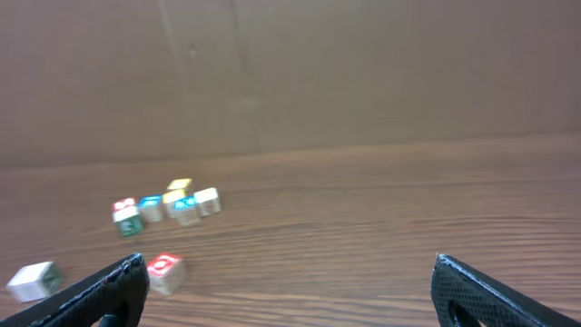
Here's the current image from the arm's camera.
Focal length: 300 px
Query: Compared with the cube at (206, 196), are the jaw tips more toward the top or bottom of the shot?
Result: The jaw tips are nearer the bottom of the shot than the cube at (206, 196).
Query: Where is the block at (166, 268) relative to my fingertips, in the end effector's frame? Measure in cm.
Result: Move 13.4 cm to the left, 16.8 cm down and 17.1 cm forward.
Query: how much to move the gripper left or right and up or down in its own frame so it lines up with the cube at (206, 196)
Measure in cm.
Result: To line the gripper up with the cube at (206, 196) in its own frame, it should move 12.7 cm to the left and 16.4 cm down.
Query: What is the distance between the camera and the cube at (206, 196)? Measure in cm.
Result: 45.1 cm.
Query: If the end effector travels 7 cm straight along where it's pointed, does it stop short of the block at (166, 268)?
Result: Yes.
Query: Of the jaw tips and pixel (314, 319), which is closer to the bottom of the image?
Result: Pixel (314, 319) is closer to the bottom edge than the jaw tips.
